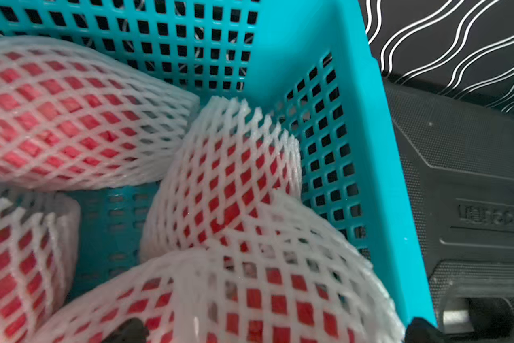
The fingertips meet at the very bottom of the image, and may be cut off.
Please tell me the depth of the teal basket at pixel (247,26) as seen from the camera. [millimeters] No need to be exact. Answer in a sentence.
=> The teal basket at pixel (247,26) lies at roughly 164 millimetres from the camera.
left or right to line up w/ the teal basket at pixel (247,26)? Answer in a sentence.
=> With respect to the fingers, the teal basket at pixel (247,26) is located on the left.
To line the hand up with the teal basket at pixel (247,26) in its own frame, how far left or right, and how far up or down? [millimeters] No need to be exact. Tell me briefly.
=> Go 18 millimetres left and 93 millimetres up.
